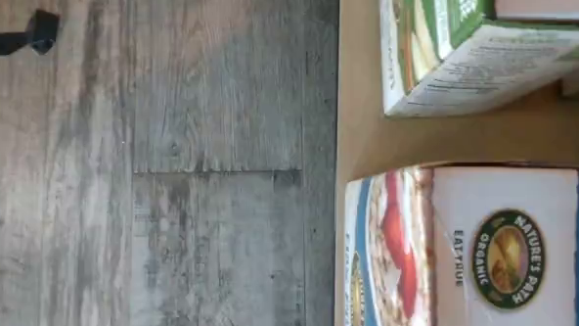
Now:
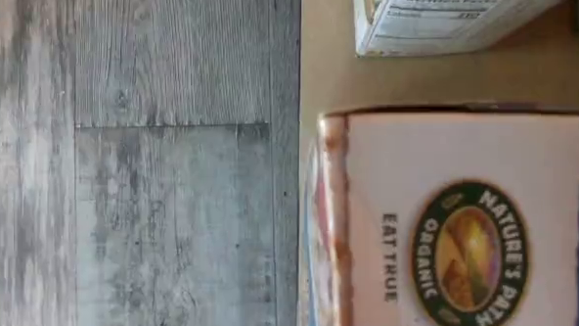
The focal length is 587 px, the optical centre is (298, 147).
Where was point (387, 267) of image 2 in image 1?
[457, 264]
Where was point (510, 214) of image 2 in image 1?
[533, 231]
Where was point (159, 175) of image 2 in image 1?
[205, 214]
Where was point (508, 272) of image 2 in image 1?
[532, 267]
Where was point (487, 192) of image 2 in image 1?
[519, 216]
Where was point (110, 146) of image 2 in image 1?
[162, 189]
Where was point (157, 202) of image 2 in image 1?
[203, 238]
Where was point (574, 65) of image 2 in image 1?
[560, 126]
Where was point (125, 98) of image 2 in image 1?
[177, 148]
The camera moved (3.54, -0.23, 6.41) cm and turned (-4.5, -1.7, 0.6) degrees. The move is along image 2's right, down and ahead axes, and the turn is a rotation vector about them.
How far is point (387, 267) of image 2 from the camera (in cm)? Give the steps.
Match in image 1: (457, 264)
Lens distortion: small
With the camera's turn undone = (457, 264) rotated by (4.5, 1.7, -0.6) degrees = (475, 216)
Parallax in x = 475 - 387 = 88 px
Pixels from centre = 475 - 298 = 177 px
Depth = (focal length * move right - pixels from centre * move ahead) / parallax = (587 * 3.54 - 177 * 6.41) / 88 = (2077.98 - 1134.57) / 88 = 943.41 / 88 = 10.7 cm
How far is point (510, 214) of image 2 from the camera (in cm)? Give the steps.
Match in image 1: (533, 231)
Lens distortion: small
With the camera's turn undone = (533, 231) rotated by (4.5, 1.7, -0.6) degrees = (552, 183)
Parallax in x = 552 - 510 = 42 px
Pixels from centre = 552 - 298 = 254 px
Depth = (focal length * move right - pixels from centre * move ahead) / parallax = (587 * 3.54 - 254 * 6.41) / 42 = (2077.98 - 1628.14) / 42 = 449.84 / 42 = 10.7 cm
